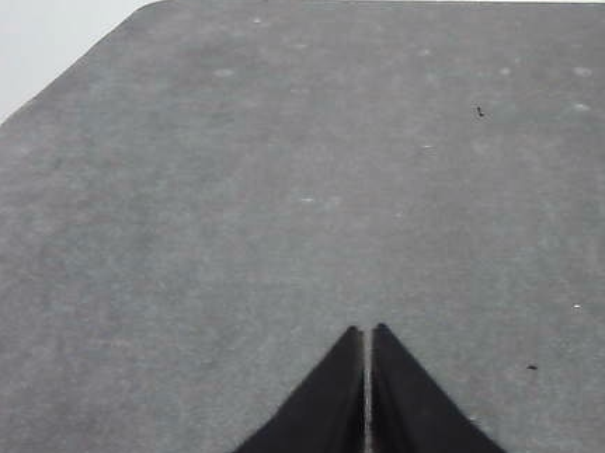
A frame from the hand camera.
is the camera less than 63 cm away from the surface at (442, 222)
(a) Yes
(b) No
a
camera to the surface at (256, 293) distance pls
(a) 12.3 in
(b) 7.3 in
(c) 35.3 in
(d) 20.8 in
a
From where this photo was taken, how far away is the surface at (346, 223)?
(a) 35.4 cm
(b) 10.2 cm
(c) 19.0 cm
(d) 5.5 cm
a
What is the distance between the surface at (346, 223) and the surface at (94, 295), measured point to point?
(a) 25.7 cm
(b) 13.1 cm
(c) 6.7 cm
b
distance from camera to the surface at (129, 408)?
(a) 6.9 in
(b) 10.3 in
b
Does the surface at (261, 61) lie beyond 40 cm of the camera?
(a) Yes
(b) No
a
